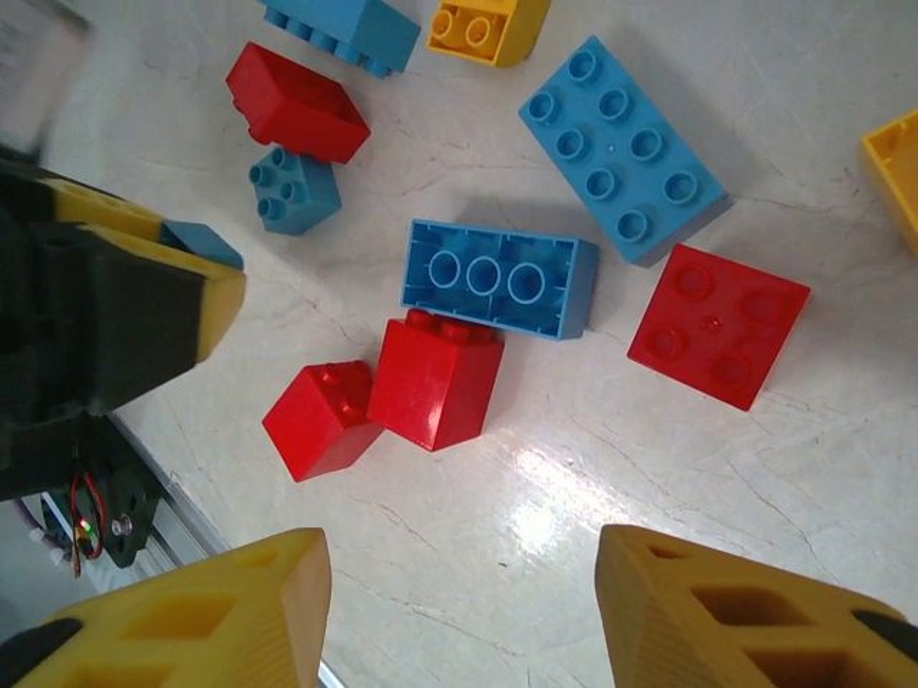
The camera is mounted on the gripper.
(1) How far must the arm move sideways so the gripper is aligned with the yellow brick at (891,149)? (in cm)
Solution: It comes to 10 centimetres right.
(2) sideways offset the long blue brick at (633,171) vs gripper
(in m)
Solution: Close to 0.05 metres right.
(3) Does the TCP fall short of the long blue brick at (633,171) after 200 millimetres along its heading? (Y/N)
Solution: N.
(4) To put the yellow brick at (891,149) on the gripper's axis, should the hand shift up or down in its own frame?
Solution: Shift up.
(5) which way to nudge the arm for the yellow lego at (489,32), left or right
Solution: Right, no doubt.
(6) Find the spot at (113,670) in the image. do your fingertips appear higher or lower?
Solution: The fingertips are higher in the image.
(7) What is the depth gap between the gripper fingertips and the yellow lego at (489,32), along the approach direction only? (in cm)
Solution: Something like 14 centimetres.
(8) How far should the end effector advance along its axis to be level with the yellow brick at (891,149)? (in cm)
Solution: Approx. 7 centimetres.
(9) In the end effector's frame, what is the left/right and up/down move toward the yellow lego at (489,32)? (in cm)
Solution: It's 1 centimetre right and 8 centimetres up.
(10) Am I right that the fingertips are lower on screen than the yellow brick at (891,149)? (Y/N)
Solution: Y.
